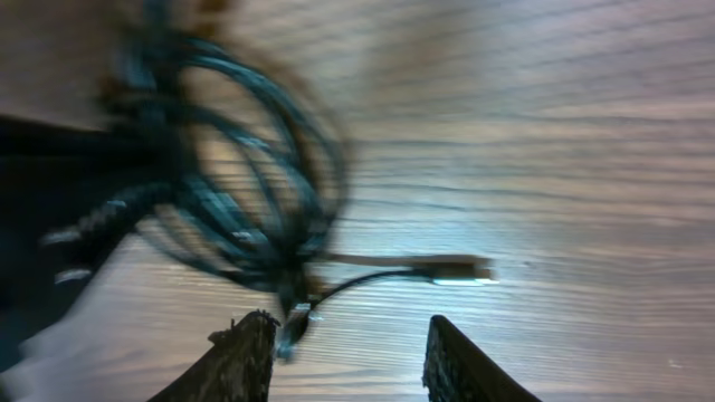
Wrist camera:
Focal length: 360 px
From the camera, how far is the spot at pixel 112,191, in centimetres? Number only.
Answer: 13.9
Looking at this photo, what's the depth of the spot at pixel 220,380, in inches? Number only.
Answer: 2.4
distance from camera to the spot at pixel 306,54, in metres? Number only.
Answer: 0.154
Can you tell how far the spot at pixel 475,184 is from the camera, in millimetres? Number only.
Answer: 167
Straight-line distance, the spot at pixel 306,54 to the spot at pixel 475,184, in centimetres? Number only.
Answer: 9.5
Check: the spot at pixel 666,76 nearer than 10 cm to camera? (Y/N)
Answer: N
